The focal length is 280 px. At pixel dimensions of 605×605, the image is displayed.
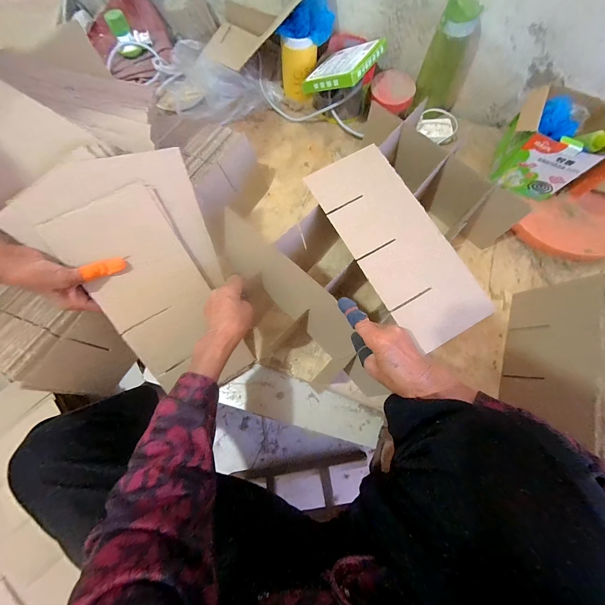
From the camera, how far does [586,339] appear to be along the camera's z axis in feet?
1.454

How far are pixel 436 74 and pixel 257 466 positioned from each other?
105.3cm

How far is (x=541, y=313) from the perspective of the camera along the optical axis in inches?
20.67

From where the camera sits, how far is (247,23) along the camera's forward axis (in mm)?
744

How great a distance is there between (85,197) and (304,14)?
0.595m

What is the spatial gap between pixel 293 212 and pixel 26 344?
1.816ft

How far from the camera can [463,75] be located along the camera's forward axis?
67.3 cm

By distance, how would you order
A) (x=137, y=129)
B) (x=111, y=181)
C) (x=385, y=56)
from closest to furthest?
(x=111, y=181), (x=137, y=129), (x=385, y=56)

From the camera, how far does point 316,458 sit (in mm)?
748

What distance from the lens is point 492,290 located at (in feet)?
1.977

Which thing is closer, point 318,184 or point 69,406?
point 318,184

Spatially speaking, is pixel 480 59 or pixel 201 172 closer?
pixel 201 172

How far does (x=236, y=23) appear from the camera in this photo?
0.760 meters

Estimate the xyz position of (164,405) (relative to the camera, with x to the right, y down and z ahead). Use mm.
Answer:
(-164, 122, 335)

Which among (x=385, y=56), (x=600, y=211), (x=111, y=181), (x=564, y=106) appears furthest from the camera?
(x=385, y=56)

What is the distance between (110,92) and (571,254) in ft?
3.029

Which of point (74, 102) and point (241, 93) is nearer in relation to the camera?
point (74, 102)

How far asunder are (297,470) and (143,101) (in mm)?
858

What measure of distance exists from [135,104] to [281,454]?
0.810 metres

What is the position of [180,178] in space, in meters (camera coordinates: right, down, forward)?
(-0.188, -0.190, 0.433)

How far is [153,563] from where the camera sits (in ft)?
0.742

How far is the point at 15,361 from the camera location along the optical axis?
0.444 metres

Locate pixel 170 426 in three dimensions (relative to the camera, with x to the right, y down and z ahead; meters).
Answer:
(-0.150, 0.141, 0.320)
